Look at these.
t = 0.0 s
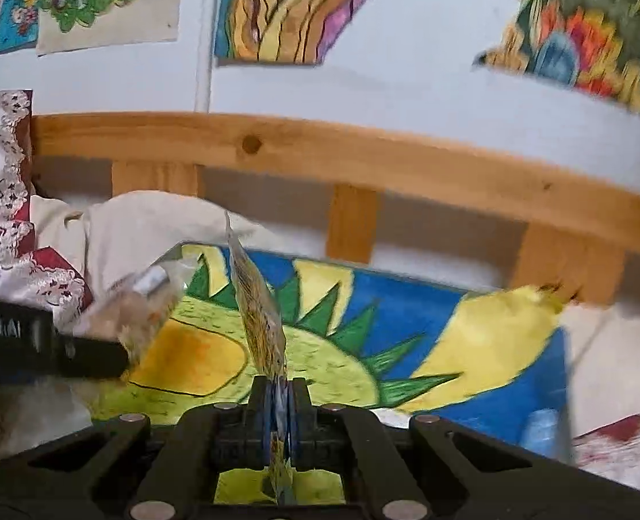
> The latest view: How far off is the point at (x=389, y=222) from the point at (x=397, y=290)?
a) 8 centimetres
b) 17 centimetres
a
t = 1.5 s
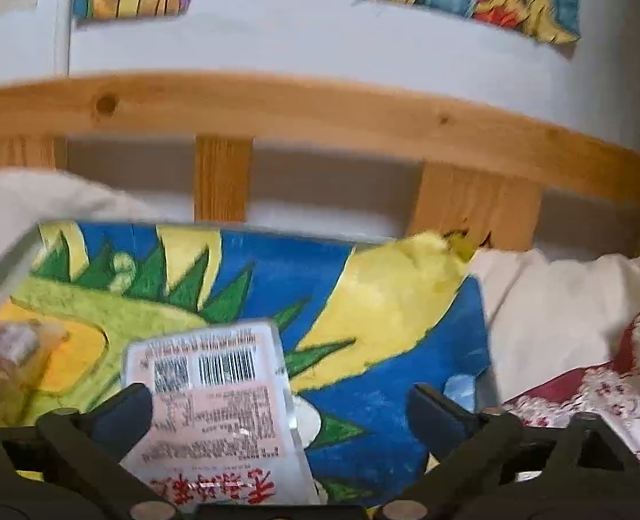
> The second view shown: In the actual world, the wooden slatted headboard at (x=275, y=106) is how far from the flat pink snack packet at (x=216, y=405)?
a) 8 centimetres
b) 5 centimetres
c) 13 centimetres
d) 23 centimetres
d
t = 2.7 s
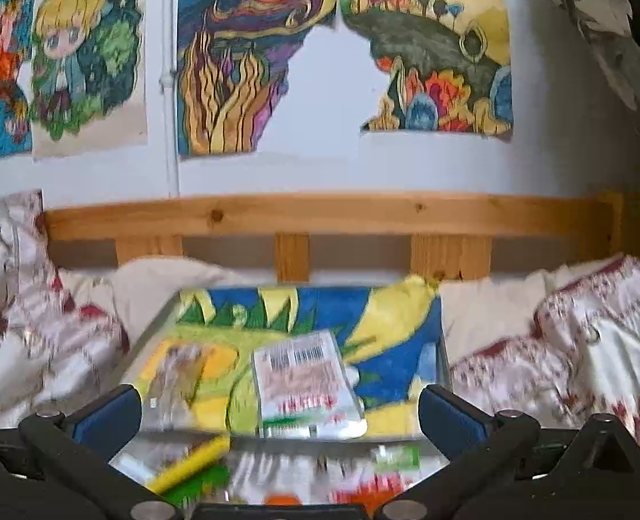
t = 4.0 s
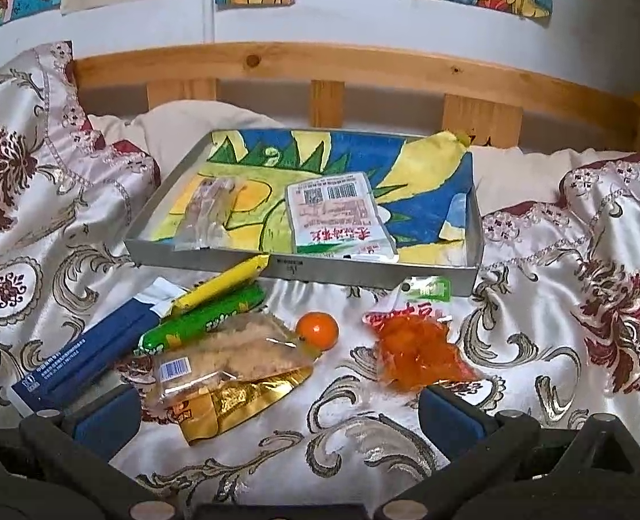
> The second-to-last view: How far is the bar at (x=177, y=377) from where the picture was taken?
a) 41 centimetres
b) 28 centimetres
a
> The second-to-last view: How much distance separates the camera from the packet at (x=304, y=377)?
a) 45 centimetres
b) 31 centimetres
a
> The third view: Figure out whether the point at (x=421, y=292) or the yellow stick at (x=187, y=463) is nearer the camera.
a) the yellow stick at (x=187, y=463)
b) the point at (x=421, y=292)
a
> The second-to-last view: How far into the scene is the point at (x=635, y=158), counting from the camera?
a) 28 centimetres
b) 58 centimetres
b
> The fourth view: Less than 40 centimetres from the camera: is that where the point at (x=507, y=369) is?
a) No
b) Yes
b
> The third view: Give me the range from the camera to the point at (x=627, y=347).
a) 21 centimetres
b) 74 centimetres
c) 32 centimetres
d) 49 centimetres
c
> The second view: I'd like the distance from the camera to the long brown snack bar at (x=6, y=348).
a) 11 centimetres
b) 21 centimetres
b
